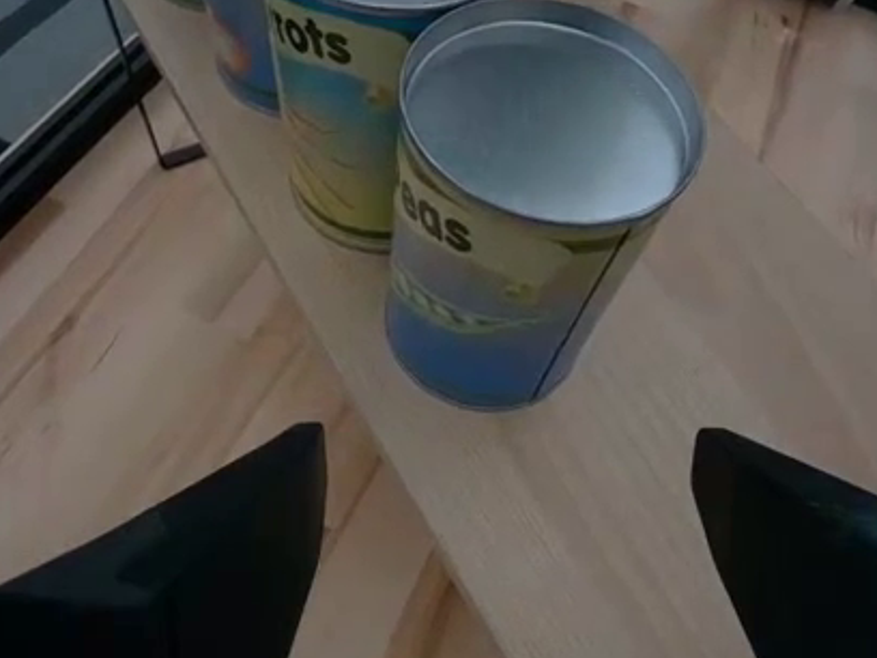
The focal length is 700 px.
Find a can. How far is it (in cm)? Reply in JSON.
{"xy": [551, 108], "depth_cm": 15.4}
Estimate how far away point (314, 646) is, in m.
0.310
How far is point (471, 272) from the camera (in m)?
0.161
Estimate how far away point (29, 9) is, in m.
1.644
